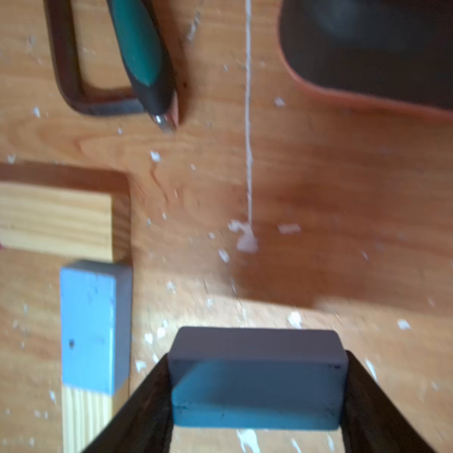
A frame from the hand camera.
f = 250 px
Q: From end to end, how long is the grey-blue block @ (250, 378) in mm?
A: roughly 56 mm
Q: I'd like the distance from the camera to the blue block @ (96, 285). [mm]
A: roughly 121 mm
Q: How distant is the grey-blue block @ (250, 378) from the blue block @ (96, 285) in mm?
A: roughly 87 mm
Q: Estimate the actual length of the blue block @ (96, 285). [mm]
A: roughly 63 mm
